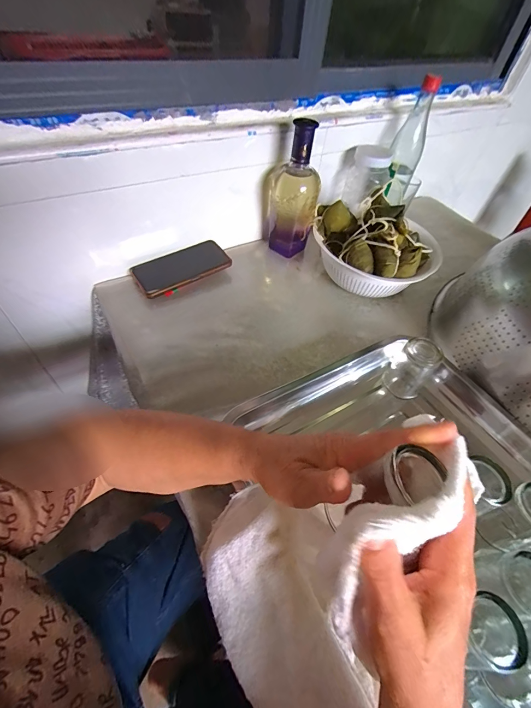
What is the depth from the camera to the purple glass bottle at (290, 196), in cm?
57.1
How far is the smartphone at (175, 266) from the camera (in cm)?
56.3
